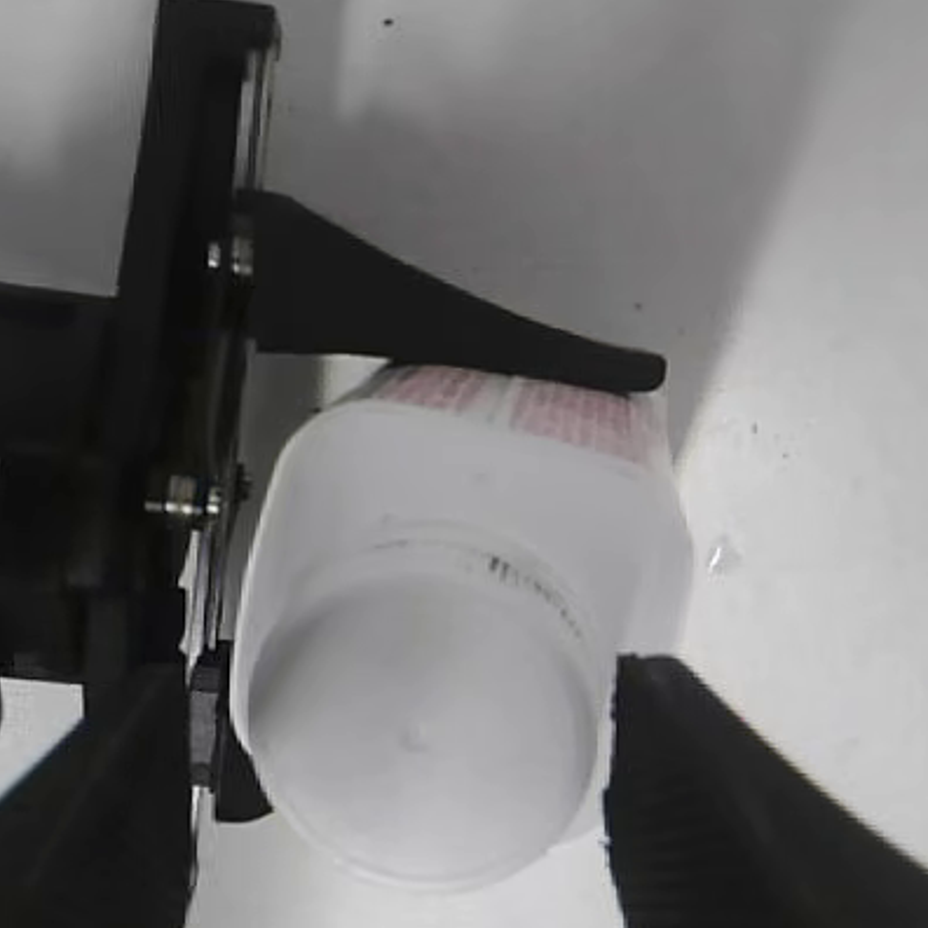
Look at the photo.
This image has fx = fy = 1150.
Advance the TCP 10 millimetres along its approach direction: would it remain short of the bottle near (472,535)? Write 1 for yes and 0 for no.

1

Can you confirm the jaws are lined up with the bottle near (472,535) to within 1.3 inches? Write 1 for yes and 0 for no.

1

